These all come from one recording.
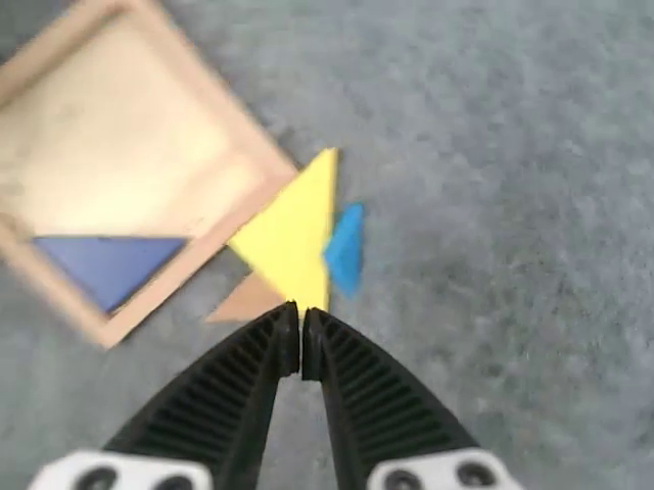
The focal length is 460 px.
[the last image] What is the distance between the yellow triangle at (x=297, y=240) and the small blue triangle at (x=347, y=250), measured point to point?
2.5cm.
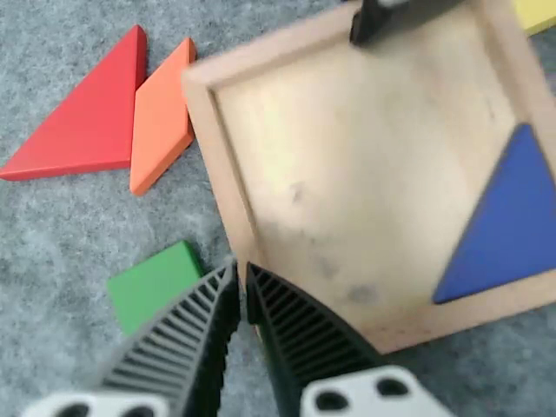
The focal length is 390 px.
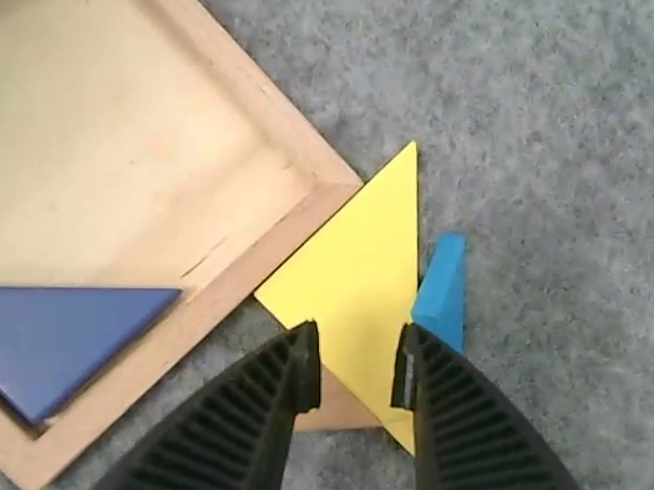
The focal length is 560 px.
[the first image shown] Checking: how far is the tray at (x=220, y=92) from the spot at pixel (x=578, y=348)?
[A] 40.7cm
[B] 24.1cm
B
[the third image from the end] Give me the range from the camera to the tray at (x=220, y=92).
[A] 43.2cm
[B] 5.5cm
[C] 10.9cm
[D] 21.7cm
D
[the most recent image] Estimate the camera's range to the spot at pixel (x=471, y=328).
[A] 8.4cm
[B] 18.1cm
B
